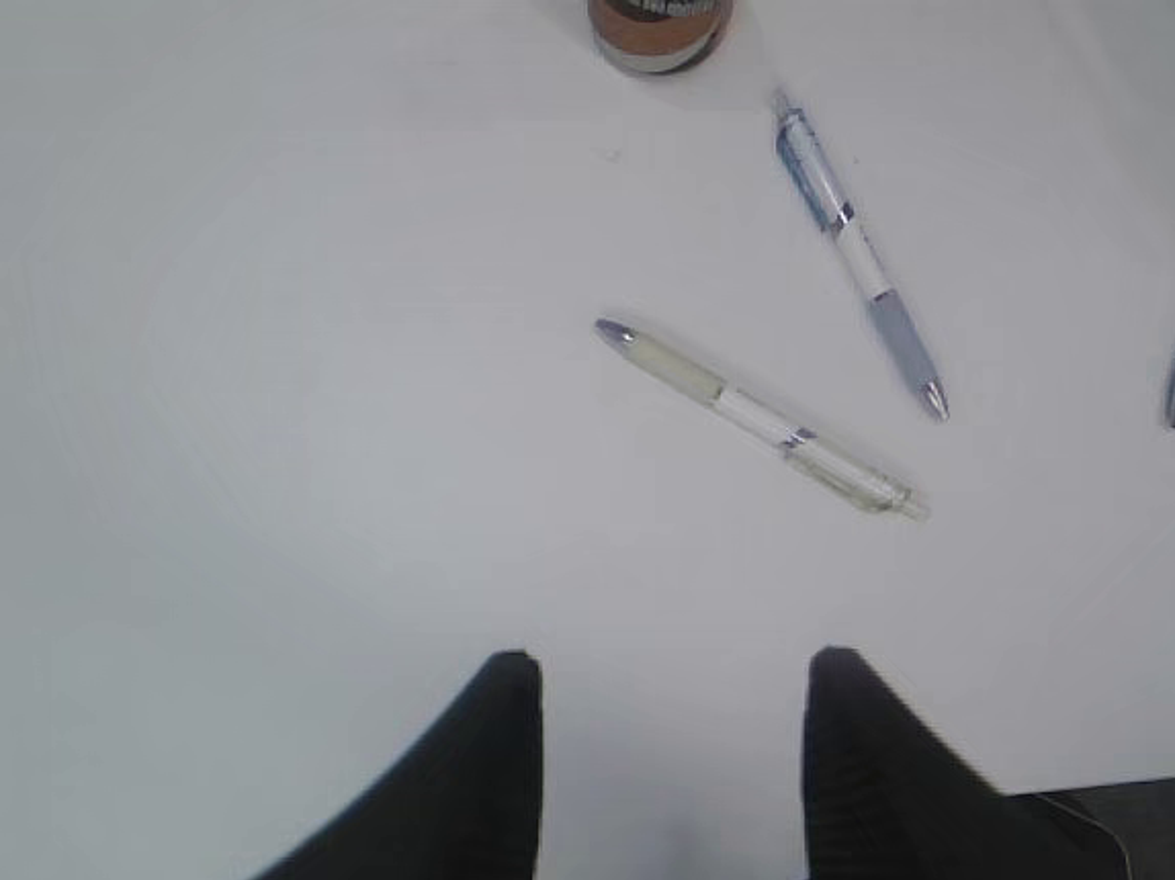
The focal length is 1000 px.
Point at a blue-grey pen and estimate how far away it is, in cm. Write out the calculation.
Pixel: (799, 144)
Endpoints: (774, 101), (940, 418)
Apparent span = sqrt((940 - 774)^2 + (418 - 101)^2) = 358 px
Actual span: about 14.5 cm
Depth = focal length * actual span / apparent span = 1000 * 14.5 / 358 = 40.5 cm
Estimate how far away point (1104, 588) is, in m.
0.400
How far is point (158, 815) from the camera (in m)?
0.347
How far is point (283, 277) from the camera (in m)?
0.376
